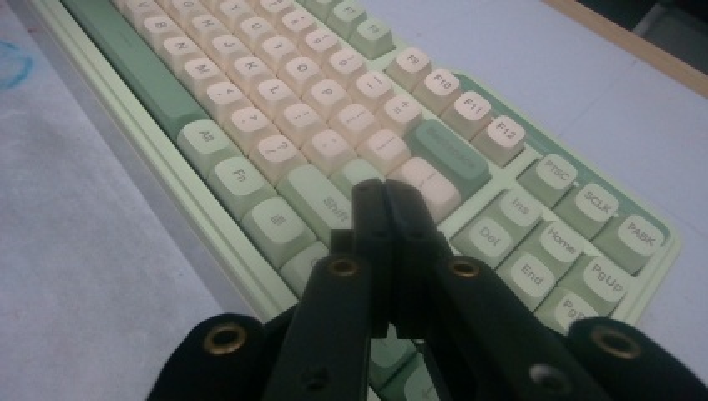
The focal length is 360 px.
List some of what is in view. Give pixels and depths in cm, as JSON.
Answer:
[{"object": "keyboard", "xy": [276, 92], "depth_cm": 15.8}]

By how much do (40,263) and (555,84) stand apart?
0.307m

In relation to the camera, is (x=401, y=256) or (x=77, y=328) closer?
(x=401, y=256)

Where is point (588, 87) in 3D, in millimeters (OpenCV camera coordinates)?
(173, -82, 259)

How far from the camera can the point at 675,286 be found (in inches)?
6.90

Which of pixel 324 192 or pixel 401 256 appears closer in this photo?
pixel 401 256

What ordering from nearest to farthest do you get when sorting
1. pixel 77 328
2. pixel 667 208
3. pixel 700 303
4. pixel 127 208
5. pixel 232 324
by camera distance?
pixel 232 324 < pixel 77 328 < pixel 127 208 < pixel 700 303 < pixel 667 208

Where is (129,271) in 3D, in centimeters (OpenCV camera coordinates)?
(-8.3, 2.7, 13.5)

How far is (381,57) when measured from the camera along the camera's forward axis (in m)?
0.186

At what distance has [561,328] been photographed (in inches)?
4.69

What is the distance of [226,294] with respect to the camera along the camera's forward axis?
0.136 metres

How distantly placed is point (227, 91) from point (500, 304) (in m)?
0.137

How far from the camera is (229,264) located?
12.5 cm

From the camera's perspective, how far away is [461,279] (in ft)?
0.222

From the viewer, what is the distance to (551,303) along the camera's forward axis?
0.409 ft

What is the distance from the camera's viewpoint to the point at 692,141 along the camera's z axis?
0.244 meters

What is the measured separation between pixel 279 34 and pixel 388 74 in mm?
59

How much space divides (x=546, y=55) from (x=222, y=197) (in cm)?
26.6
